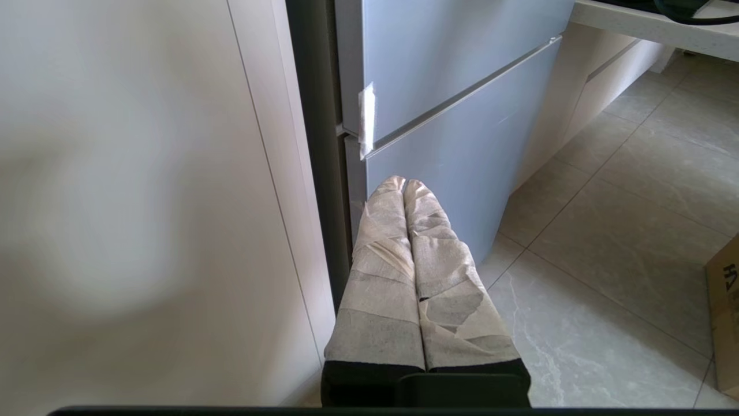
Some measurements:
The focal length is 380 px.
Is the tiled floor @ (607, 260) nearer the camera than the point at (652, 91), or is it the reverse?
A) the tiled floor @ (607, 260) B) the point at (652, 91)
A
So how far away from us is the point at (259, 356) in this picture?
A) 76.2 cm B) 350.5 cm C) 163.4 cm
A
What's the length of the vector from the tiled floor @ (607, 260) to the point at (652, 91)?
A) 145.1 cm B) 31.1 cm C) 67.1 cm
A
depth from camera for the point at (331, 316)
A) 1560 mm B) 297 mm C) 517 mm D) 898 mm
D
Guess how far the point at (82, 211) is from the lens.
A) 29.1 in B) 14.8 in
B
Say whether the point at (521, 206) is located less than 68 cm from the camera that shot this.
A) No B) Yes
A
